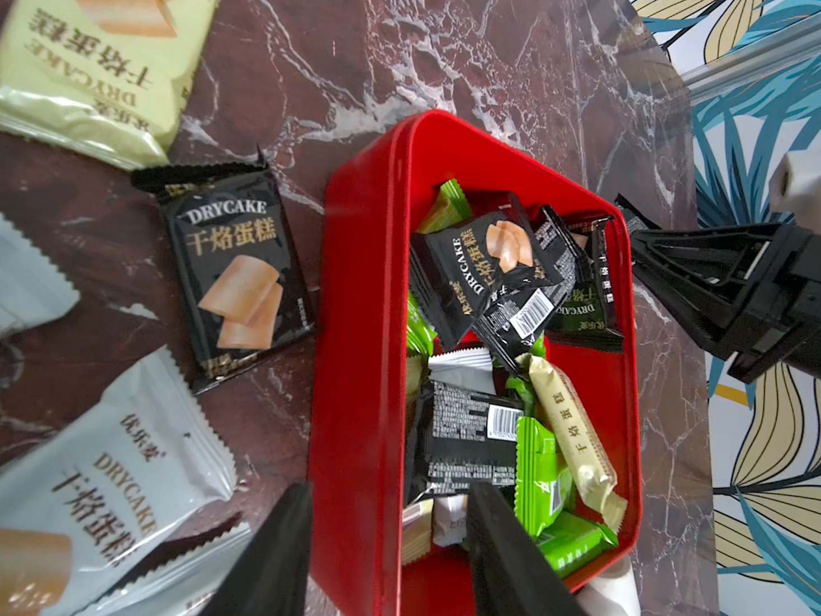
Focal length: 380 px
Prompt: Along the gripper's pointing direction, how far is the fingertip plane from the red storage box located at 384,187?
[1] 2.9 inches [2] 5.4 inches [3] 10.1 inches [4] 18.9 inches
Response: [1]

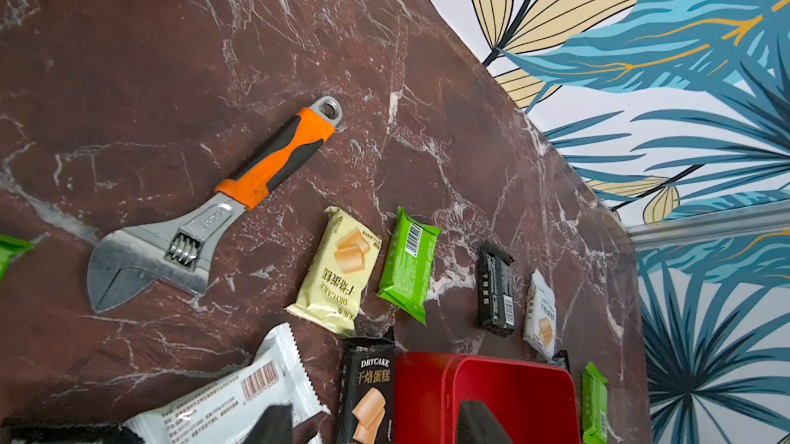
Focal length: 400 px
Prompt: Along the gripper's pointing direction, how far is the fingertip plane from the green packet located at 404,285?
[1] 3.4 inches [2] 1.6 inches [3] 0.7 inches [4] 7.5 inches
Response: [4]

